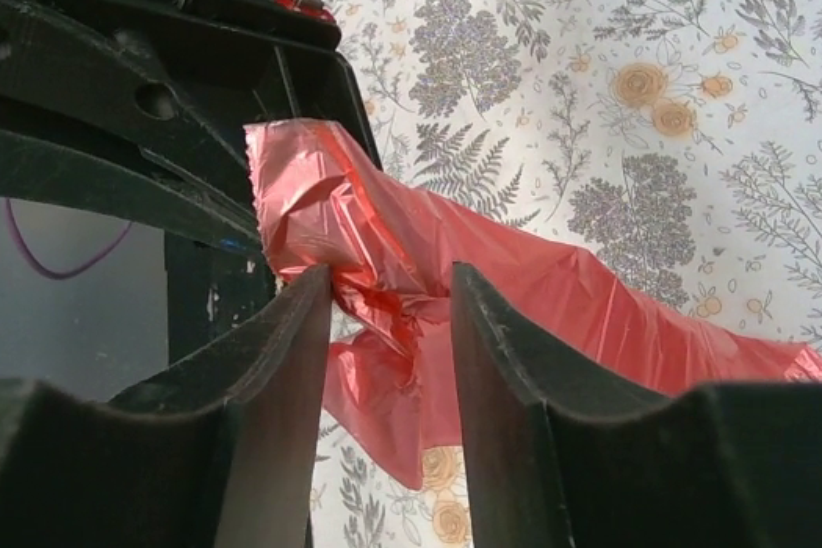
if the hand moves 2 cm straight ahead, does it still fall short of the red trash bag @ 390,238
No
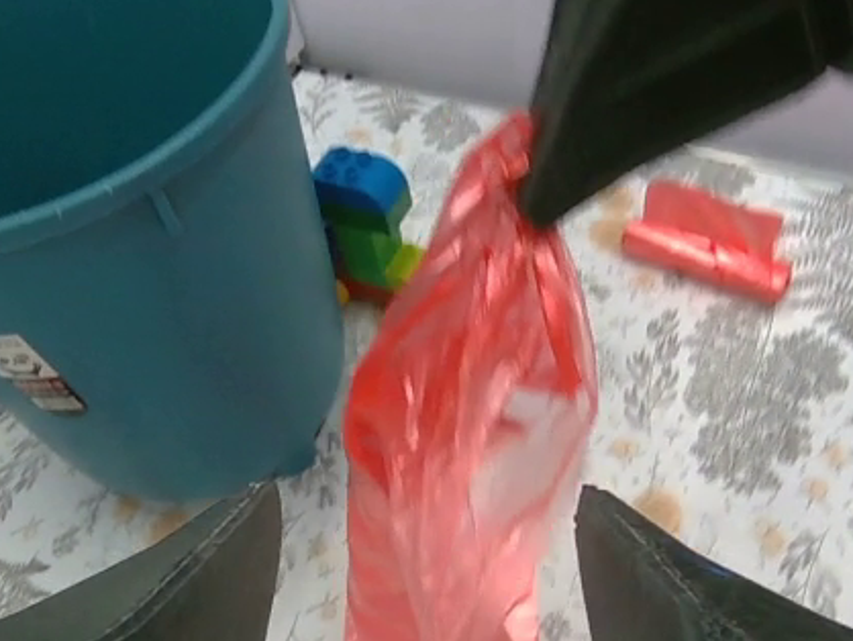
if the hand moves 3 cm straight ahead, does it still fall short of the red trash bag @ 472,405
Yes
